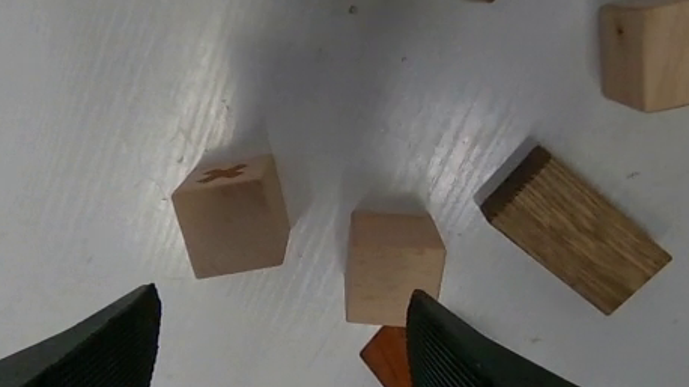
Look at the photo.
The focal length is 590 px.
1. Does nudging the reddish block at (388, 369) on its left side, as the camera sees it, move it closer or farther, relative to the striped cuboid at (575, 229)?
closer
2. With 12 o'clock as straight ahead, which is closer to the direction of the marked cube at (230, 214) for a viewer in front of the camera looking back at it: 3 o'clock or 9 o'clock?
3 o'clock
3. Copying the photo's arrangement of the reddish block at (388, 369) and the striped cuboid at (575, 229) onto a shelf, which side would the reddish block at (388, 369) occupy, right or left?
left
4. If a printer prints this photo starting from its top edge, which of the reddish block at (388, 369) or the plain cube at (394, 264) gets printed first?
the plain cube
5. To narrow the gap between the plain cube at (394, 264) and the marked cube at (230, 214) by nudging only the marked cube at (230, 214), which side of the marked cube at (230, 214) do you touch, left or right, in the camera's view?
left
